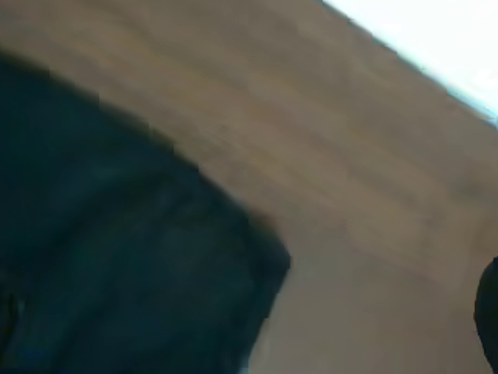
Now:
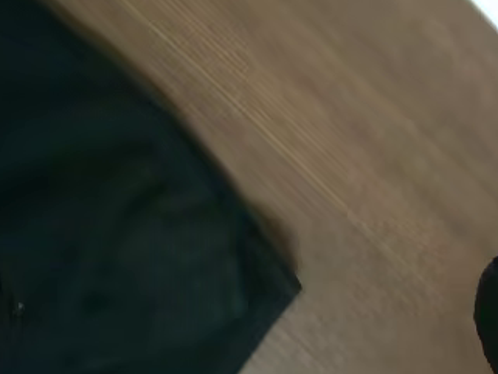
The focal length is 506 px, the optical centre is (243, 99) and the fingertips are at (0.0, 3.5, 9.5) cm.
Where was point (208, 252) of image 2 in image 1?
[217, 245]
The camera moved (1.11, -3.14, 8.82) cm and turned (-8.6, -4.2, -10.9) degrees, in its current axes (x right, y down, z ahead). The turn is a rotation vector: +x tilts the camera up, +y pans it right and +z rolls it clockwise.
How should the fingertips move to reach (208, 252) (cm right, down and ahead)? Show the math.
In image 1: (217, 245)
Lens distortion: small
With the camera's turn undone = (217, 245) rotated by (8.6, 4.2, 10.9) degrees = (235, 162)
Parallax in y = 162 − 252 = -90 px
Pixels from centre = 162 − 99 = 63 px
Depth = (focal length × move down − pixels from centre × move ahead) ÷ parallax = (506 × (-3.14) − 63 × 8.82) ÷ (-90) = (-1588.84 − 555.66) ÷ (-90) = -2144.5 ÷ (-90) = 23.8 cm
Right of the camera = (x − centre x) × depth ÷ focal length = (208 − 243) × 23.8 ÷ 506 = -1.6 cm
Down from the camera = (y − centre y) × depth ÷ focal length = (252 − 99) × 23.8 ÷ 506 = 7.2 cm
Offset = (right, down, depth) − fingertips = (-1.6, 7.2, 23.8) − (0.0, 3.5, 9.5) = (-1.6, 3.7, 14.3) cm
Would closing now pinch that exact spot? no
